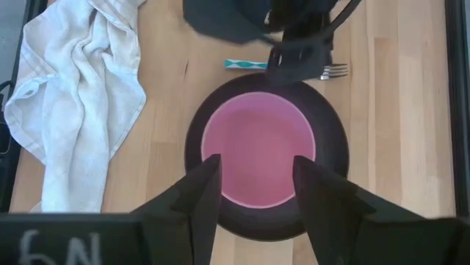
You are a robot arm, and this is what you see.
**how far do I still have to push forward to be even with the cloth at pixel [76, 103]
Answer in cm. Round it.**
24 cm

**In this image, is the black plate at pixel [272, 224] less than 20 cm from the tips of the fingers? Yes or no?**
No

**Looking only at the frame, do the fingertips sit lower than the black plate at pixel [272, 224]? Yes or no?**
No

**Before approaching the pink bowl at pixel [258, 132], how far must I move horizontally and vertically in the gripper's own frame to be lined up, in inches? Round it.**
1 in to the right / 3 in down

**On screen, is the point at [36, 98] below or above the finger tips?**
Above

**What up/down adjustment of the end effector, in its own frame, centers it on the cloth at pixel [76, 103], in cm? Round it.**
3 cm down

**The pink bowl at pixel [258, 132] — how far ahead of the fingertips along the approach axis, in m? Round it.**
0.25 m

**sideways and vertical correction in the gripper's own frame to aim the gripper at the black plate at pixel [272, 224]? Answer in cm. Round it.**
4 cm to the right / 20 cm down

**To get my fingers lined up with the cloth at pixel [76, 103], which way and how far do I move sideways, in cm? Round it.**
25 cm to the left

